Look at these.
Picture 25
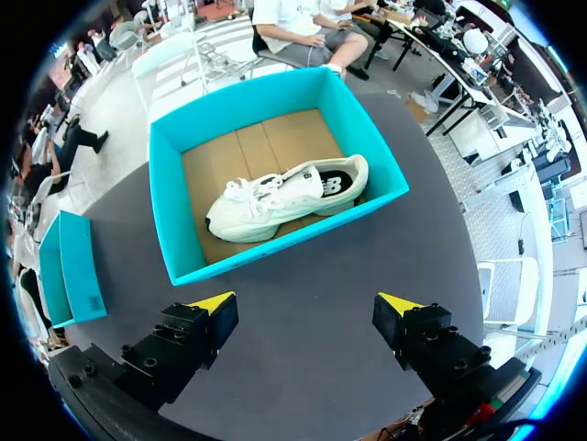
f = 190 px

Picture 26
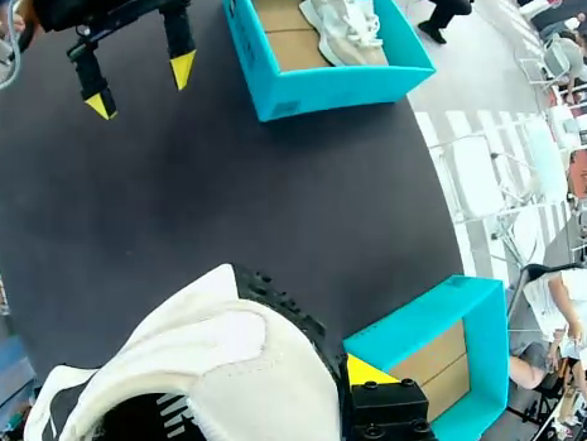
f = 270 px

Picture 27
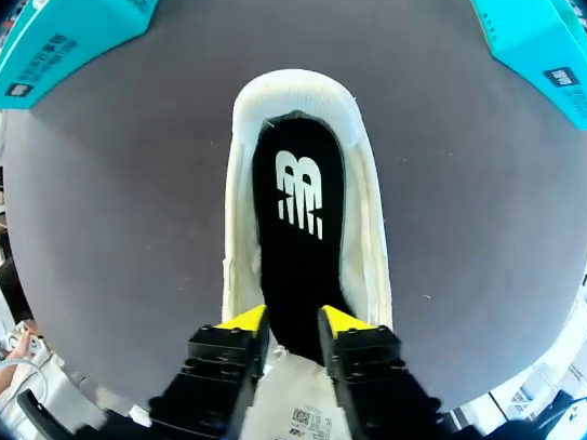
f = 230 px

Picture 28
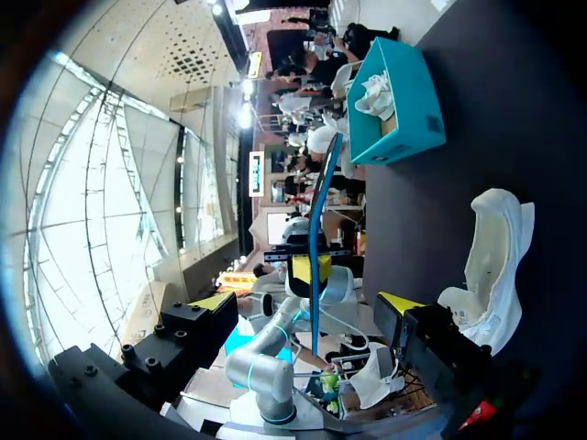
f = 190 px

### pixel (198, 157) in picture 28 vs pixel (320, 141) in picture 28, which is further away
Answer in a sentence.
Pixel (198, 157) in picture 28 is the farther one.

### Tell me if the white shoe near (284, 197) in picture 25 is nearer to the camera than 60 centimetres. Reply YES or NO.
YES

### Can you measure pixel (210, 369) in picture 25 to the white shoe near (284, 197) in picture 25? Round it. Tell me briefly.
Somewhere around 41 centimetres.

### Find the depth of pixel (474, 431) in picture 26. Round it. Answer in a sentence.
The camera is 36 centimetres from pixel (474, 431) in picture 26.

